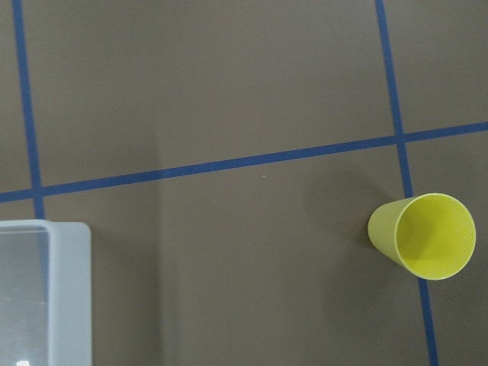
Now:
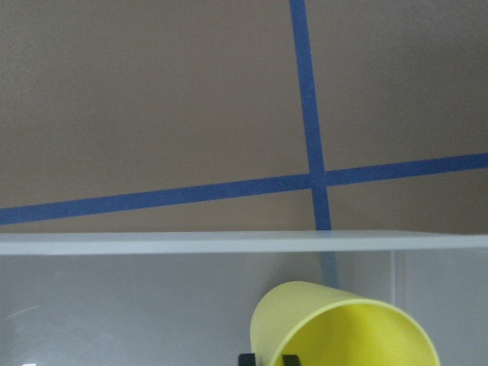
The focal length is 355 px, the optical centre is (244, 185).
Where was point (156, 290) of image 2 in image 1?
out of view
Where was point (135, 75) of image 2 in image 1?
out of view
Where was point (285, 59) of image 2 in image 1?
[38, 116]
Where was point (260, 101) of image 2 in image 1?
[23, 142]
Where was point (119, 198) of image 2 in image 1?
out of view
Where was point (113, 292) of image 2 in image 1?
out of view
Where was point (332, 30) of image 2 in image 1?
[68, 97]
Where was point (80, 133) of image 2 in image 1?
out of view
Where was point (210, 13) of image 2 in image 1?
out of view
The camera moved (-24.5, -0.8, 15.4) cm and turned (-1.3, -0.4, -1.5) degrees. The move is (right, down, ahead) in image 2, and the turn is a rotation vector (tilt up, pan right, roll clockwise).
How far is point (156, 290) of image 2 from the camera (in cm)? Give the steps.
Same point in image 1: out of view, so can't triangulate
Estimated depth ≈ 22.0 cm
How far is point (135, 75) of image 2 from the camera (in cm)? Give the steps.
Same point in image 1: out of view, so can't triangulate
Estimated depth ≈ 22.3 cm
